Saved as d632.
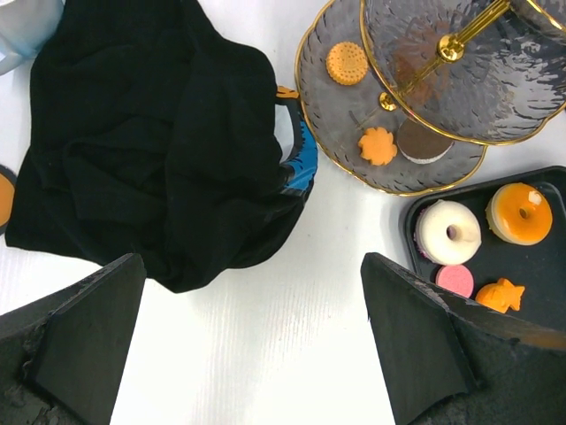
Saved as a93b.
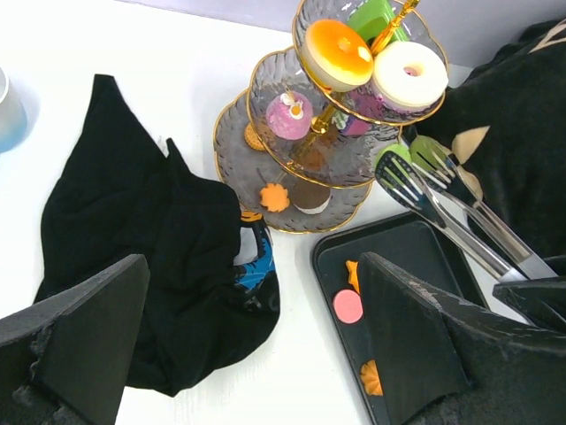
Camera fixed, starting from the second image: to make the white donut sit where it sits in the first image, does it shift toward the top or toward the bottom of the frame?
toward the bottom
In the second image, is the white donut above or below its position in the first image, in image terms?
above
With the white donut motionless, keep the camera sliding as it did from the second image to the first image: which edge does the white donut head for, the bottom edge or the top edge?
the bottom edge
